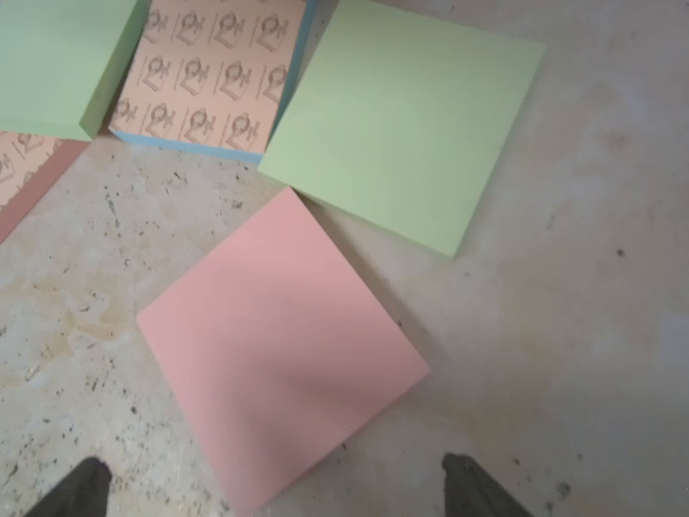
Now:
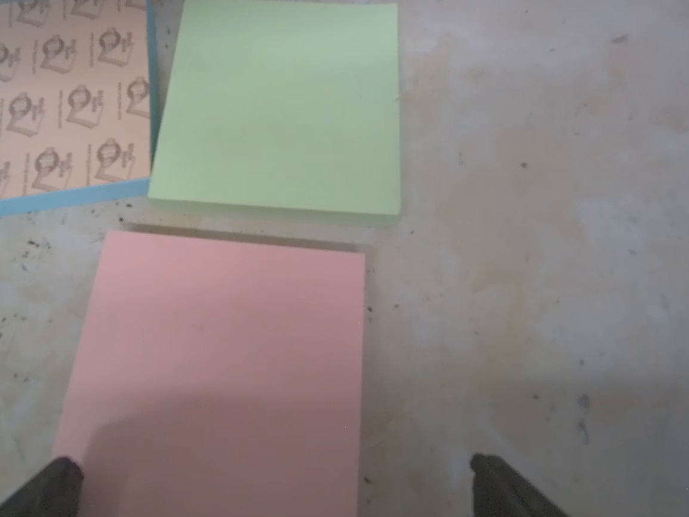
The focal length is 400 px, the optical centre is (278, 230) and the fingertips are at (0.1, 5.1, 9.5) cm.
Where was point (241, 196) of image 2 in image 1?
[325, 193]
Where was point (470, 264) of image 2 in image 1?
[510, 324]
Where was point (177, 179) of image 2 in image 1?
[282, 162]
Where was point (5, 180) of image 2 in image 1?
[169, 125]
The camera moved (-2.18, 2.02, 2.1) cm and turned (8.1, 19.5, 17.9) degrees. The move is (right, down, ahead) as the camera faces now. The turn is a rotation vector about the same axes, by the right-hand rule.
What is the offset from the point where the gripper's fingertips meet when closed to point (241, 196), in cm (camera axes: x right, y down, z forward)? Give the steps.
Same point in image 1: (325, 193)
Lens distortion: small
Corrected for the turn = (325, 193) rotated by (-8.1, -19.5, -17.9) degrees = (184, 258)
Disparity in y = 258 - 196 = 62 px
Pixels from centre = 258 - 230 = 28 px
Depth = (focal length * move down - pixels from centre * move ahead) / disparity = (400 * 2.02 - 28 * 2.1) / 62 = (808 - 58.8) / 62 = 749.2 / 62 = 12.1 cm
Right of the camera = (x - centre x) * depth / focal length = (241 - 278) * 12.1 / 400 = -1.1 cm
Down from the camera = (y - centre y) * depth / focal length = (196 - 230) * 12.1 / 400 = -1.0 cm
From the fingertips = (right, down, depth) - fingertips = (-1.1, -1.0, 12.1) - (0.1, 5.1, 9.5) = (-1.2, -6.1, 2.6) cm
If I closed now, would that point be between the fingertips? no
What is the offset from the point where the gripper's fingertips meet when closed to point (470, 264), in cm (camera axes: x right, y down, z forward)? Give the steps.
Same point in image 1: (510, 324)
Lens distortion: small
Corrected for the turn = (510, 324) rotated by (-8.1, -19.5, -17.9) degrees = (382, 319)
Disparity in x = 382 - 470 = -88 px
Pixels from centre = 382 - 278 = 104 px
Depth = (focal length * move right - pixels from centre * move ahead) / disparity = (400 * (-2.18) - 104 * 2.1) / (-88) = (-872 - 218.4) / (-88) = -1090.4 / (-88) = 12.4 cm
Right of the camera = (x - centre x) * depth / focal length = (470 - 278) * 12.4 / 400 = 6.0 cm
Down from the camera = (y - centre y) * depth / focal length = (264 - 230) * 12.4 / 400 = 1.1 cm
From the fingertips = (right, down, depth) - fingertips = (6.0, 1.1, 12.4) - (0.1, 5.1, 9.5) = (5.9, -4.0, 2.9) cm
If I closed now, would that point be between the fingertips? no
